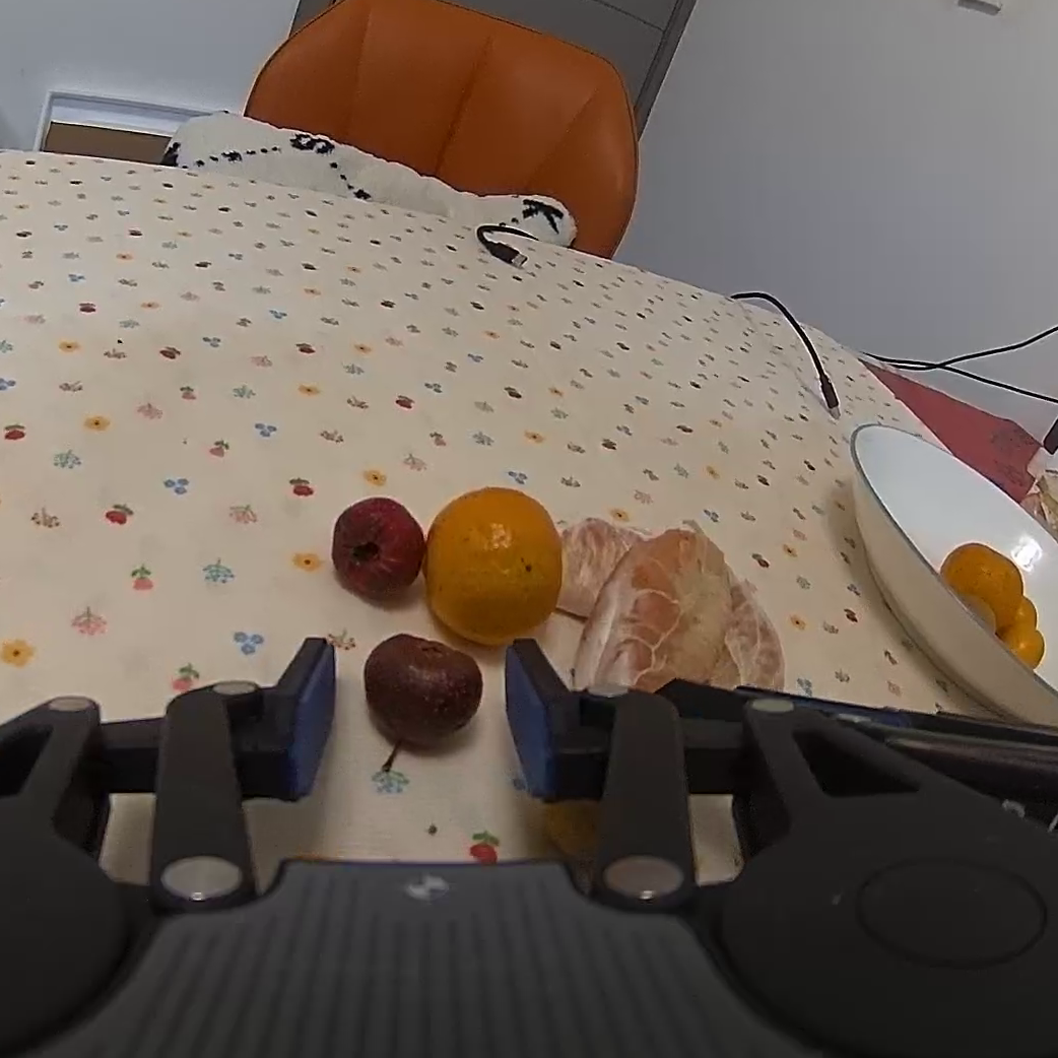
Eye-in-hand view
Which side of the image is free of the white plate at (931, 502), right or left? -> left
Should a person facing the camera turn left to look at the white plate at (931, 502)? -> yes
